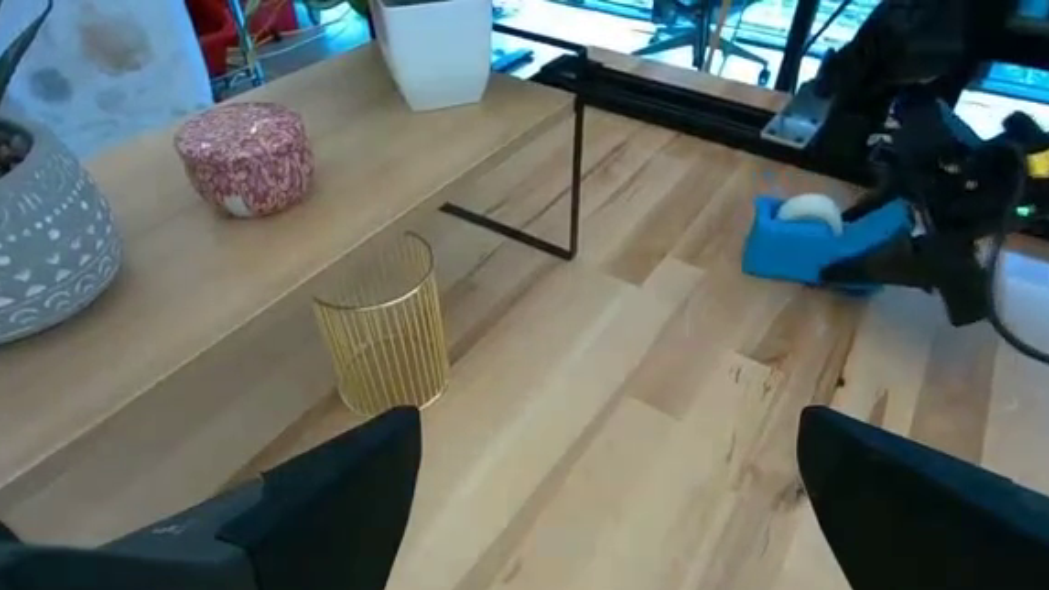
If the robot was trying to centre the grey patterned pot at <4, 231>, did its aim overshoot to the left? no
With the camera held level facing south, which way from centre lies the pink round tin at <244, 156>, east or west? east
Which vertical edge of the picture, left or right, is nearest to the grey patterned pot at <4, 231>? left
